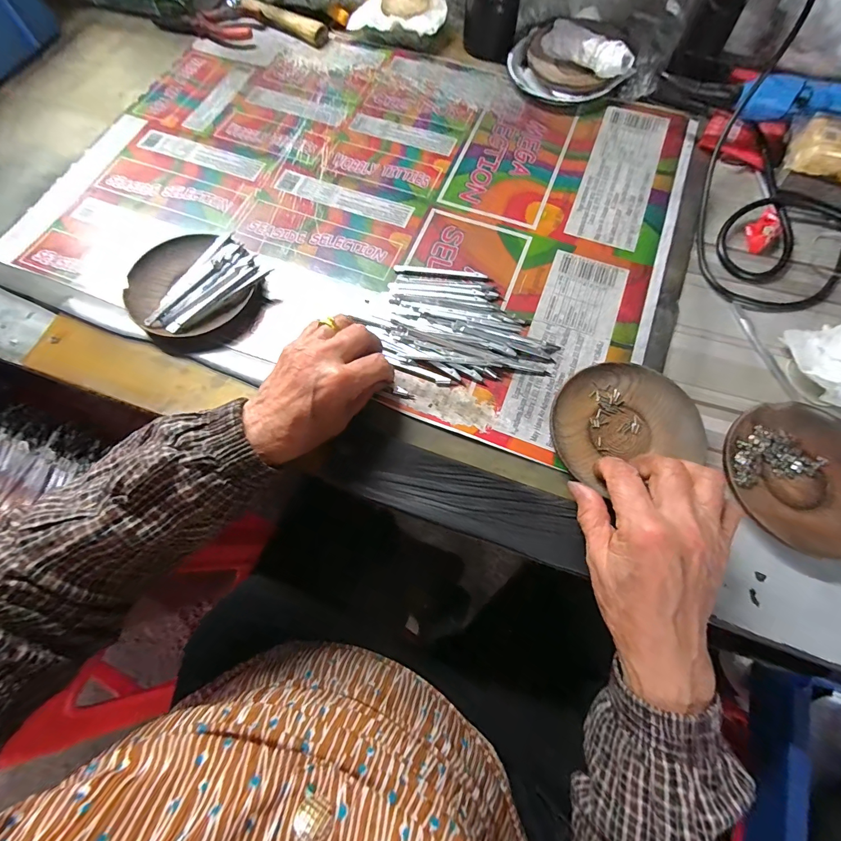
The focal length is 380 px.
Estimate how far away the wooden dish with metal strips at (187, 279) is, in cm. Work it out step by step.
Edges: (128, 274), (268, 274)
Physical size ≈ 13.1 cm
Size in pixels = 268 − 128 = 140 px
Depth = focal length × physical size / size in pixels = 380 × 13.1 / 140 = 35.6 cm
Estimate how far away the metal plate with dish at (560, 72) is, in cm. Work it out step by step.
Edges: (506, 62), (634, 61)
Physical size ≈ 15.4 cm
Size in pixels = √((634 − 506)² + (62 − 61)²) = 128 px
Depth = focal length × physical size / size in pixels = 380 × 15.4 / 128 = 45.7 cm
